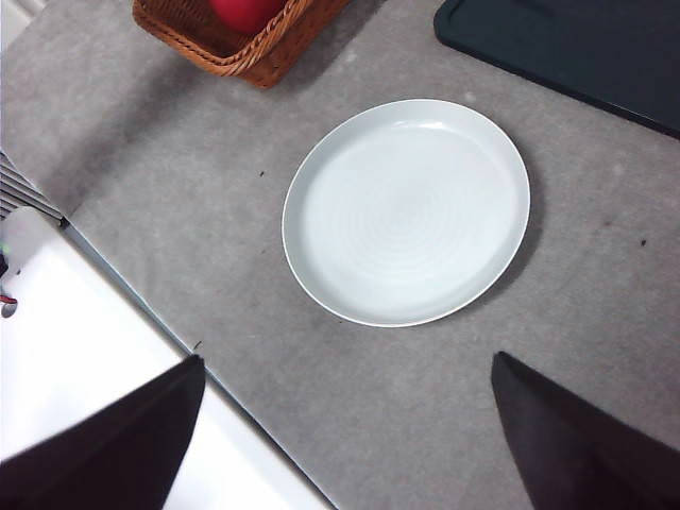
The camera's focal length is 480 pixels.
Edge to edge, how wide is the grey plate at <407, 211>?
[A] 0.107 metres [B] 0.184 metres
[B]

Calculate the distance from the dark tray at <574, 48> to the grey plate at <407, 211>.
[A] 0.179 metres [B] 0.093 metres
[A]

